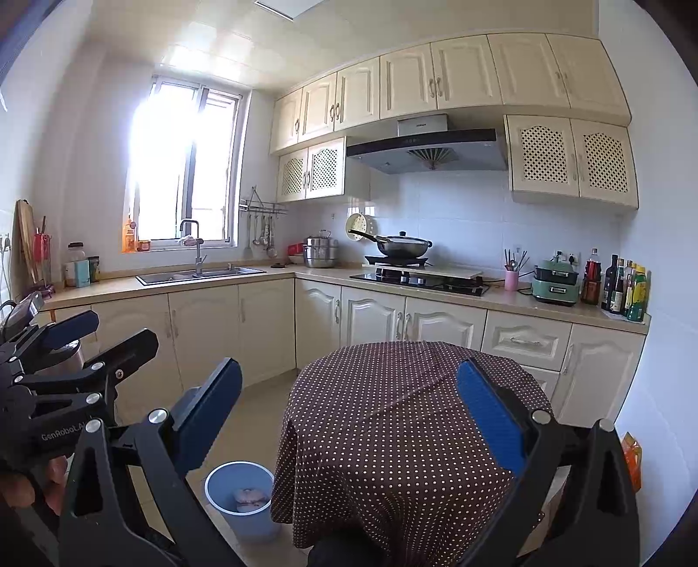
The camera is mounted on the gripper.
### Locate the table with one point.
(402, 419)

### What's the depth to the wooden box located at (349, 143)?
no wooden box in view

